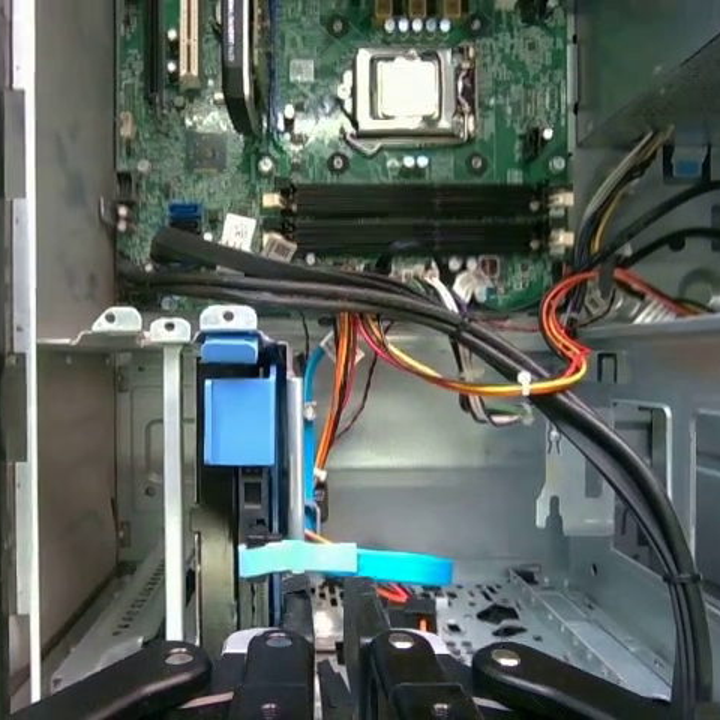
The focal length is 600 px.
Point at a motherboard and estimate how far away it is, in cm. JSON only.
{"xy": [354, 134], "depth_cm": 31.8}
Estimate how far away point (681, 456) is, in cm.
22.5
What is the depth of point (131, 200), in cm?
31.4
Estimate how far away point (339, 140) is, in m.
0.320
